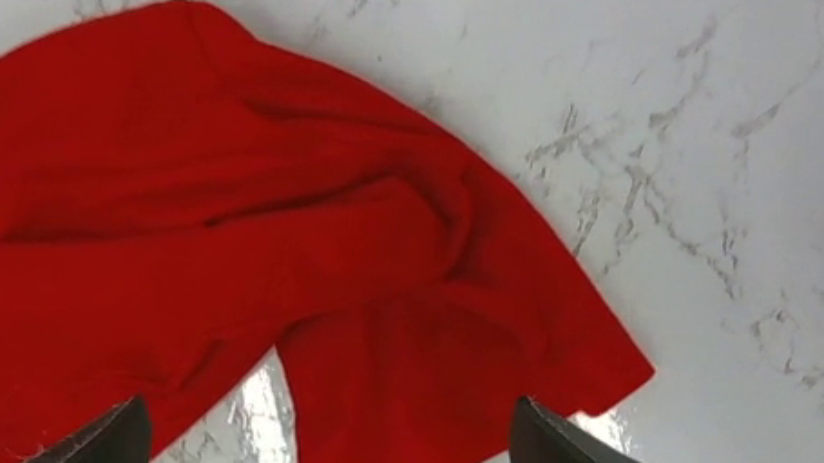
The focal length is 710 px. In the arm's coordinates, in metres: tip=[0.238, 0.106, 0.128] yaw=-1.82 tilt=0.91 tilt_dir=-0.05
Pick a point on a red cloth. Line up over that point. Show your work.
Red cloth: pixel (153, 198)
Going straight down, the gripper lands at: (407, 384)
Error right in the image ≈ -0.099 m
Error up in the image ≈ 0.072 m
Image right, in the arm's axes = (cos(yaw), sin(yaw)) = (cos(-1.82), sin(-1.82)) = (-0.247, -0.969)
Image up, in the arm's axes = (-sin(yaw), cos(yaw)) = (0.969, -0.247)
Move = error right * image right + error up * image up = -0.099 * (-0.247, -0.969) + 0.072 * (0.969, -0.247) = (0.094, 0.078) m
Goal = tip + move = (0.238, 0.106) + (0.094, 0.078) = (0.332, 0.184) m
Distance to move = sqrt(0.094^2 + 0.078^2) = 0.122 m
Already lined up (within 0.02 m)? 0.122 >= 0.02, so no
